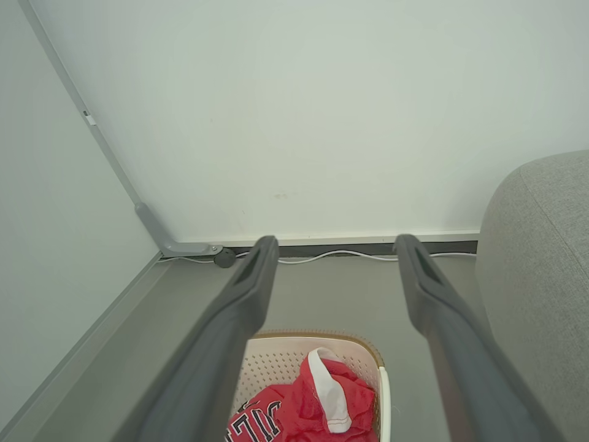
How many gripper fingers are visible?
Two fingers

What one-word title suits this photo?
Laundry

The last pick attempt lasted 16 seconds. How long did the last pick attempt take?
16 seconds

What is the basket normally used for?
It is used for holding and carrying items such as clothes.

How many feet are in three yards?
Nine feet

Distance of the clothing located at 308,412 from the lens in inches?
About 16.9 inches

